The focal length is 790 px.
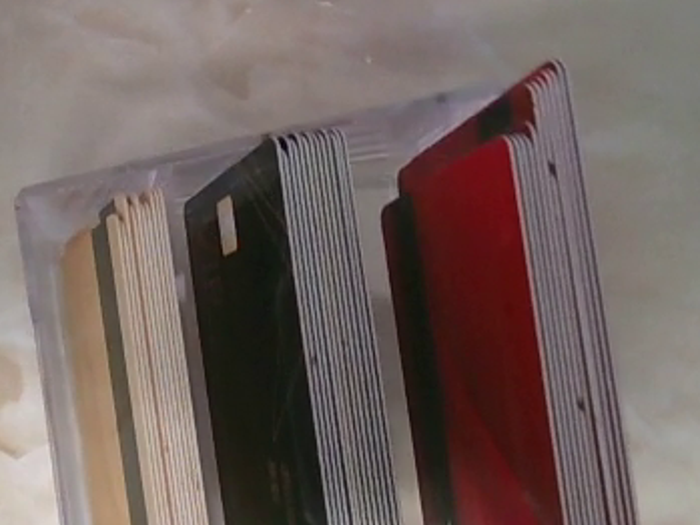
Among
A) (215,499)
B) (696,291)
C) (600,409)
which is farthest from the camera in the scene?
(696,291)

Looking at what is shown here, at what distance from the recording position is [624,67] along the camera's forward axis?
0.202m

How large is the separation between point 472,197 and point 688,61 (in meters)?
0.103

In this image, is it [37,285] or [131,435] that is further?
[37,285]

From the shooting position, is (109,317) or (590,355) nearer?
(590,355)

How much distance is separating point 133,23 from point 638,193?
135 mm

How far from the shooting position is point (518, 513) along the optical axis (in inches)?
4.85

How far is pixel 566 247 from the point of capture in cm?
11.9

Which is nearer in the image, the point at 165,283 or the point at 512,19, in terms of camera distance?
the point at 165,283

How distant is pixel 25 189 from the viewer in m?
0.206

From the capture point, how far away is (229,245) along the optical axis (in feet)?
0.488

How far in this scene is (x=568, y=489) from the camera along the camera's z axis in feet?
0.377

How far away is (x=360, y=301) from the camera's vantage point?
0.442ft

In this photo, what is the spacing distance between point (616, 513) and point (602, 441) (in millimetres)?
11

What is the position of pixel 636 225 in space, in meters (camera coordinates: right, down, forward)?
(0.070, -0.009, 0.198)

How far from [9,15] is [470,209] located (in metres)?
0.148

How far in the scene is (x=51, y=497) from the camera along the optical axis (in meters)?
0.198

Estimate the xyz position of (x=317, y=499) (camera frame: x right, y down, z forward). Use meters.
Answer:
(-0.005, 0.040, 0.131)

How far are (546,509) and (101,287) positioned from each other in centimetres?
9.8

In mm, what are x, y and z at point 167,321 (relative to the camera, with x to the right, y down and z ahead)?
(-34, 11, 147)

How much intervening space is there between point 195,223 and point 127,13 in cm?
8.5

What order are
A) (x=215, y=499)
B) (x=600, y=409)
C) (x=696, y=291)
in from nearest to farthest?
(x=600, y=409) → (x=215, y=499) → (x=696, y=291)

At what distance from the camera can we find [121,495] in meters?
0.160
